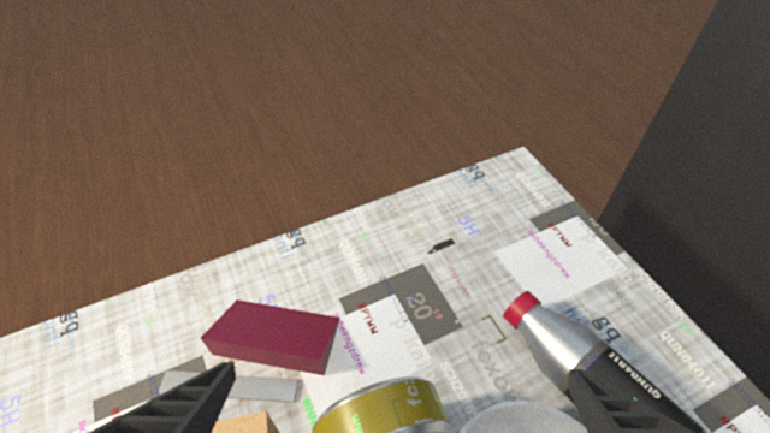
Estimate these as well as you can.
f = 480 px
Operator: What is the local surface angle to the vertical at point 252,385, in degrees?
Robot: 90 degrees
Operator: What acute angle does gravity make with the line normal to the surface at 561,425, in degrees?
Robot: 70 degrees
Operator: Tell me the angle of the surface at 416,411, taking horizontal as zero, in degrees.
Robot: 29 degrees
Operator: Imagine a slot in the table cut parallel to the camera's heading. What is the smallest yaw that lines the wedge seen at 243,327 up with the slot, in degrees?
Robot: 79 degrees
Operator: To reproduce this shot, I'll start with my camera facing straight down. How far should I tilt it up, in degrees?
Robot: 39 degrees
